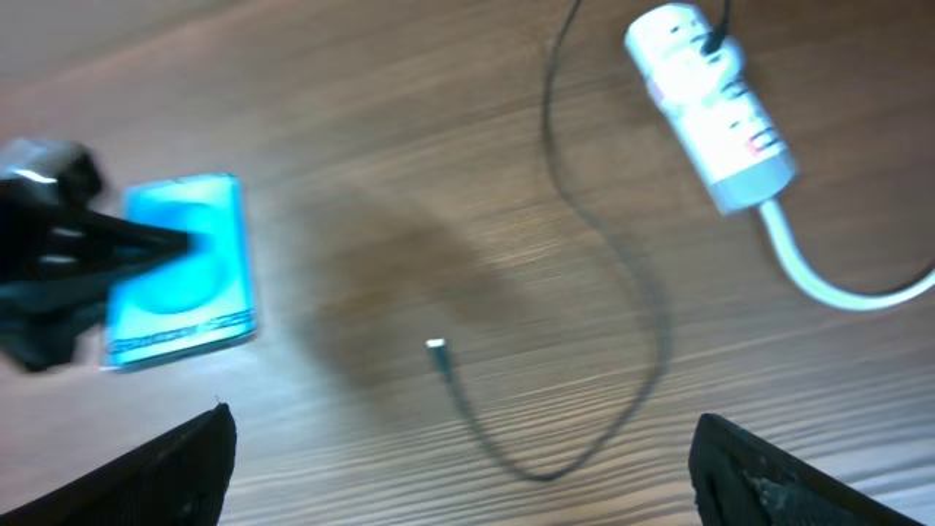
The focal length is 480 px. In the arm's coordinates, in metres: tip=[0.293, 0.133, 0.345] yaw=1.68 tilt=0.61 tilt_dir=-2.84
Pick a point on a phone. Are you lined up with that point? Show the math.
Phone: at (180, 309)
Where the gripper would land if lowered vertically: (513, 364)
Error right in the picture: about -0.172 m
Error up in the picture: about 0.035 m
Picture right, in the arm's axes = (cos(yaw), sin(yaw)) = (cos(1.68), sin(1.68)) = (-0.109, 0.994)
Picture up, in the arm's axes = (-sin(yaw), cos(yaw)) = (-0.994, -0.109)
Move = error right * picture right + error up * picture up = -0.172 * (-0.109, 0.994) + 0.035 * (-0.994, -0.109) = (-0.016, -0.175) m
Goal = tip + move = (0.293, 0.133) + (-0.016, -0.175) = (0.277, -0.042) m
Length of the move = sqrt((-0.016)^2 + (-0.175)^2) = 0.176 m
Lined up (within 0.02 m)? 0.176 >= 0.02, so no
